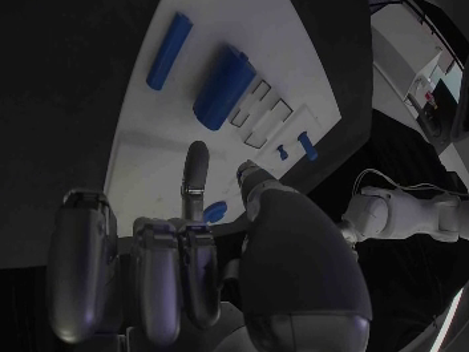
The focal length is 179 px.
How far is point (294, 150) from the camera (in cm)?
33.3
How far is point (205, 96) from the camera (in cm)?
14.6
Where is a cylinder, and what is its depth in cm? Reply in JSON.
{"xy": [226, 84], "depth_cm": 13.5}
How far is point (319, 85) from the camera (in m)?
0.22
